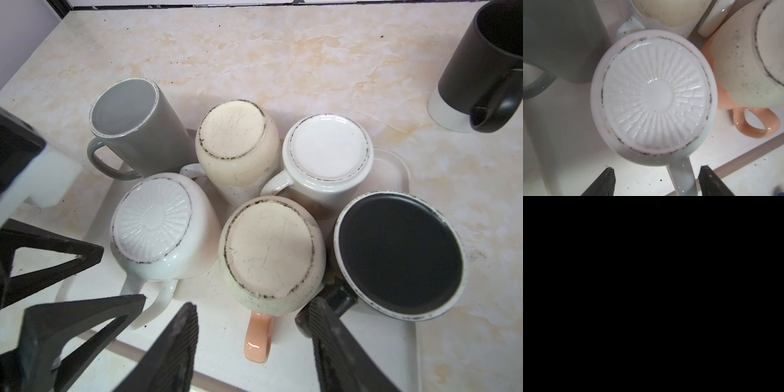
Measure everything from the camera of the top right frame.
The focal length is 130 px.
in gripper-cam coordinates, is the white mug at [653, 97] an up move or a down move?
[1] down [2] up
2
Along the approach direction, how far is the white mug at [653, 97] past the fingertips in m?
0.016 meters
